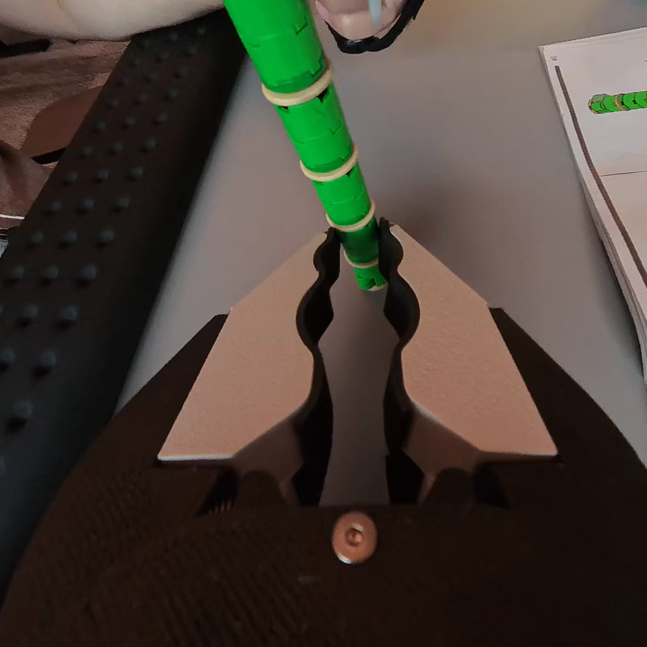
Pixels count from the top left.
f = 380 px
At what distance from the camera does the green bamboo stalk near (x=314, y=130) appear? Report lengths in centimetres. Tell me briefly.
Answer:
9.1 centimeters.
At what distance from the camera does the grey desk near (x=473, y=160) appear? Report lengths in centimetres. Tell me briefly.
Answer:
18.1 centimeters.
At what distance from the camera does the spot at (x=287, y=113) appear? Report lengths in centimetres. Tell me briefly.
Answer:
8.8 centimeters.
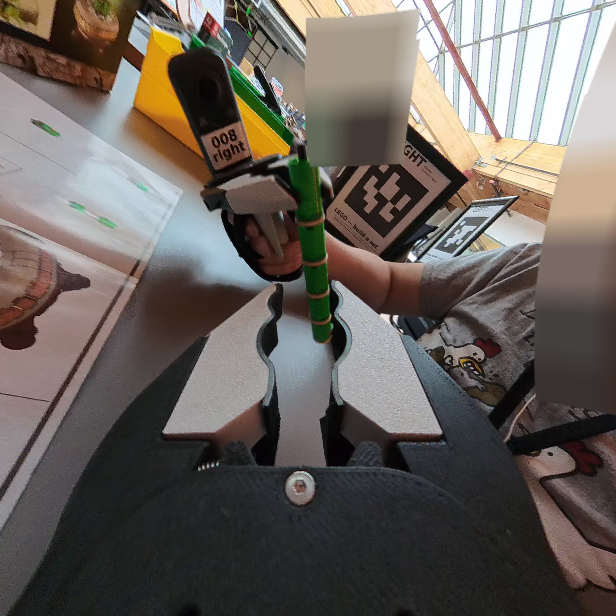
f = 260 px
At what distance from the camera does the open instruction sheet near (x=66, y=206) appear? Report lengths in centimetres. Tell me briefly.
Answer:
18.5 centimeters.
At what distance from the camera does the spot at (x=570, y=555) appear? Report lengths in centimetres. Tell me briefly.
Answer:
22.2 centimeters.
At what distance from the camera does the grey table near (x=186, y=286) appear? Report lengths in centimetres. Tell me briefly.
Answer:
22.0 centimeters.
